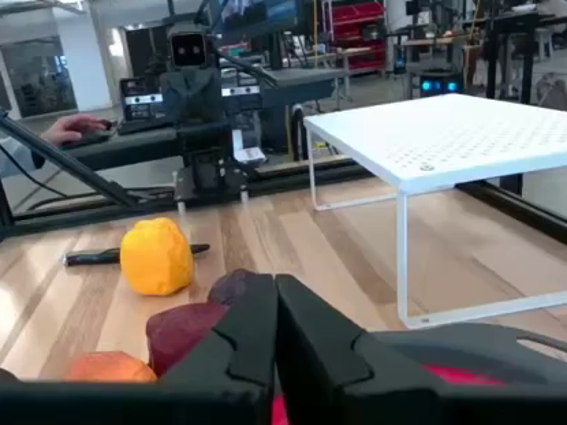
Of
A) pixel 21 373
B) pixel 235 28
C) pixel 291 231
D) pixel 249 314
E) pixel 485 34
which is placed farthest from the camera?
pixel 485 34

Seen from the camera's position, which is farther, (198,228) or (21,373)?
(198,228)

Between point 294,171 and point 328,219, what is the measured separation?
200 millimetres

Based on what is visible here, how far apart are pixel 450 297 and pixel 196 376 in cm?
40.6

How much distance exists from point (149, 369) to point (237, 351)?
0.263m

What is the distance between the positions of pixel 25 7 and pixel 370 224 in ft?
13.807

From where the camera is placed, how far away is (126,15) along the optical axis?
3858 millimetres

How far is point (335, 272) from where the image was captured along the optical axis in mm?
489

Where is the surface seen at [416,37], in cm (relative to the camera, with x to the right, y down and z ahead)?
(128.2, -171.4, 452.3)

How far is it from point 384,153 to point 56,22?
423.8 centimetres

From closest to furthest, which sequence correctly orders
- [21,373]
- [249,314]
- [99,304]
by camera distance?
1. [249,314]
2. [21,373]
3. [99,304]

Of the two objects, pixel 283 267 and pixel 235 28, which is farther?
pixel 235 28

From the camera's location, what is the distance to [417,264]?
48.8 cm

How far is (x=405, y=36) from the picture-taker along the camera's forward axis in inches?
178.48

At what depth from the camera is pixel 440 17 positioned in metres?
4.479

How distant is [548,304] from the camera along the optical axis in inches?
15.79

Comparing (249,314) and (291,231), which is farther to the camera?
(291,231)

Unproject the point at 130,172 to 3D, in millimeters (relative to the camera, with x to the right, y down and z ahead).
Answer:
(-373, -97, 1048)

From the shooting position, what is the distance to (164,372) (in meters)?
0.307

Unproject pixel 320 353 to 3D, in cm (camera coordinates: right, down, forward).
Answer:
(0.5, 2.1, 6.8)

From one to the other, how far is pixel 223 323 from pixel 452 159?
0.322 metres

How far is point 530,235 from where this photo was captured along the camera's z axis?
523mm

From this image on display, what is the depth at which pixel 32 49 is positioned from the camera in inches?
144.33
